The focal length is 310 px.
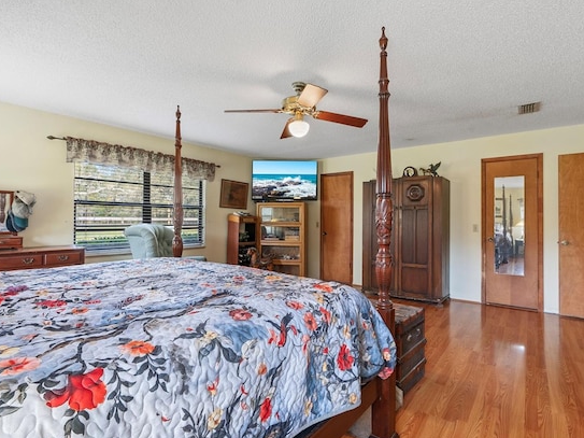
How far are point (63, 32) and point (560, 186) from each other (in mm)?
4780

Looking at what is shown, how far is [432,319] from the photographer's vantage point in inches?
135

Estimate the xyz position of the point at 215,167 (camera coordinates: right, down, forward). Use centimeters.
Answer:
(-118, -81, 496)

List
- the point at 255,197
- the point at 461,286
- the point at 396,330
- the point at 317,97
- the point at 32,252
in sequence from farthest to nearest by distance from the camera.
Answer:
the point at 255,197
the point at 461,286
the point at 32,252
the point at 317,97
the point at 396,330

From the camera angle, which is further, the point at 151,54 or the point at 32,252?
the point at 32,252

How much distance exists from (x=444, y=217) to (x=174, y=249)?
333cm

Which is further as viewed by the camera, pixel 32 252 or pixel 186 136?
pixel 186 136

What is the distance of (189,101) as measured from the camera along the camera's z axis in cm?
299

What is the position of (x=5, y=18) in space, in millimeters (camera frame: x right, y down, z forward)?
(-1593, -1121, 1840)

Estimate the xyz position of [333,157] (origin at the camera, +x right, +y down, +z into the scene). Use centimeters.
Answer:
(75, -108, 545)

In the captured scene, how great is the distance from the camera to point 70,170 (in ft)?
11.8

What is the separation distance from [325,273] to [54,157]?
161 inches

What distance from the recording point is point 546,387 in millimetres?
1986

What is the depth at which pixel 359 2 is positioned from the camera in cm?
158

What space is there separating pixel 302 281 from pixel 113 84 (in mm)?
2361

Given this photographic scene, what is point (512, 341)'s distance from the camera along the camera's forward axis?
275 centimetres

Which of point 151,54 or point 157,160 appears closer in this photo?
point 151,54

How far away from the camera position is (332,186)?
5.48 meters

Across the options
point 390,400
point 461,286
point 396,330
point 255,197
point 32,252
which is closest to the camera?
point 390,400

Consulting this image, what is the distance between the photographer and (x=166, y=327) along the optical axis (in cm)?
90

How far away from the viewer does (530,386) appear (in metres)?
2.01

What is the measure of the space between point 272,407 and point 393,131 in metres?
3.55

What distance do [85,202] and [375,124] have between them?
346 cm
